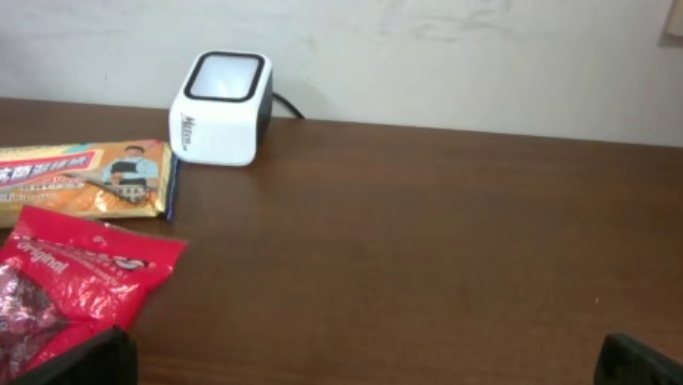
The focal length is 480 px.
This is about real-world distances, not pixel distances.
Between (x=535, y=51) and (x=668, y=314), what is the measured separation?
13.98 inches

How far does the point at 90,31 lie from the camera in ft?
1.996

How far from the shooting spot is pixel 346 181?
0.496 m

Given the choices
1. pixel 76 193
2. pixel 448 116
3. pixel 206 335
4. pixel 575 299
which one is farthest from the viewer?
pixel 448 116

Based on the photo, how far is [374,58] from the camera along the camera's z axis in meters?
0.599

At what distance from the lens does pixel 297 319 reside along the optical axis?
331mm

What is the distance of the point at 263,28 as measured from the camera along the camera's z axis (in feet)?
1.934

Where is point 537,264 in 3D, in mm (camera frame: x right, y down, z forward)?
(162, 59, 390)

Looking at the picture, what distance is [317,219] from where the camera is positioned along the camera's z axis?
0.434 meters

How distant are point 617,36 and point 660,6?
55 millimetres

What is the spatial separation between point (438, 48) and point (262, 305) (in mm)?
397

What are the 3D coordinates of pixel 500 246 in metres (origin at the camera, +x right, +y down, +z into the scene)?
(0.137, 0.046, 0.408)

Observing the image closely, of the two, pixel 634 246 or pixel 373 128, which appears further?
pixel 373 128

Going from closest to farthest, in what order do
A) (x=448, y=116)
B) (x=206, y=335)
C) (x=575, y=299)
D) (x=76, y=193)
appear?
1. (x=206, y=335)
2. (x=575, y=299)
3. (x=76, y=193)
4. (x=448, y=116)

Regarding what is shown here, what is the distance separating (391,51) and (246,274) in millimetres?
354

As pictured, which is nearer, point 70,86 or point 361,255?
point 361,255

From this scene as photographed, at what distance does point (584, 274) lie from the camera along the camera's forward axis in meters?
0.381

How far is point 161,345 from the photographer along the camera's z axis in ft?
1.011

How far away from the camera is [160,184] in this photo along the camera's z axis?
42.3 centimetres

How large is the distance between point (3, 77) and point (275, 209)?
471mm

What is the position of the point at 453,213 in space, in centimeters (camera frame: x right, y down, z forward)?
(10.6, 2.0, 45.0)

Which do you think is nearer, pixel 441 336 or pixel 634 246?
pixel 441 336

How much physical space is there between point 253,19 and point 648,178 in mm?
501
